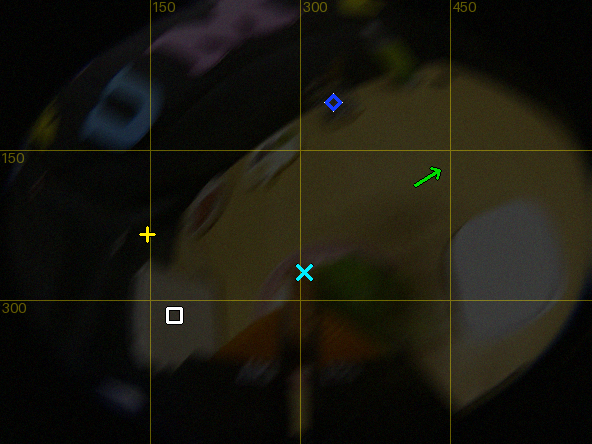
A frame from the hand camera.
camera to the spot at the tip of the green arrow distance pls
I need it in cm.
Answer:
20.6 centimeters
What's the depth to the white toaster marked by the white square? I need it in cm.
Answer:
24.2 centimeters
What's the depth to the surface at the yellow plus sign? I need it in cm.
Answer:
84.5 centimeters
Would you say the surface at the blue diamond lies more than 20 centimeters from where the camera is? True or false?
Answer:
true
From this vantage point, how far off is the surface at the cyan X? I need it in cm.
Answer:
14.4 centimeters
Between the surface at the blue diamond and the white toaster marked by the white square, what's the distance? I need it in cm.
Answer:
52.0 centimeters
